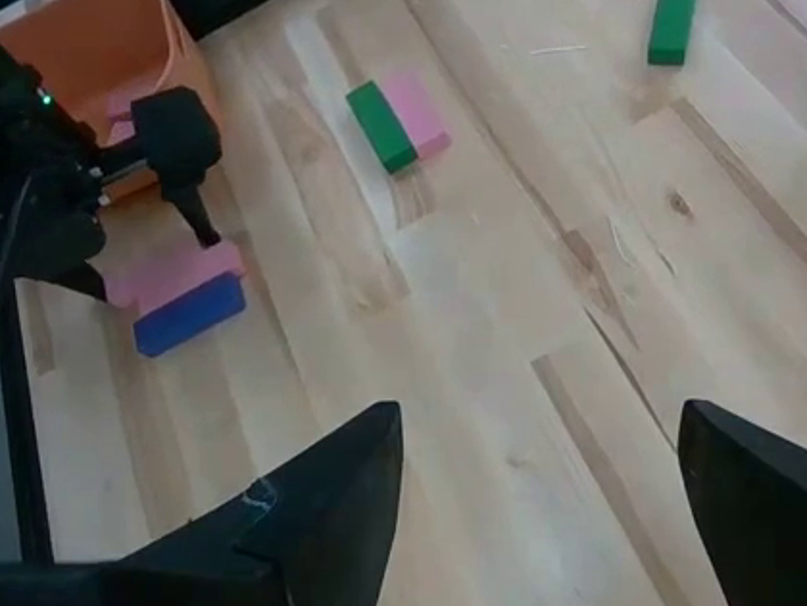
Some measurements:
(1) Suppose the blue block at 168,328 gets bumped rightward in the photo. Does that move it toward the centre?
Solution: Yes
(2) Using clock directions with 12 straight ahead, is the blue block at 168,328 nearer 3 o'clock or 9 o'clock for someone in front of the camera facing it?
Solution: 3 o'clock
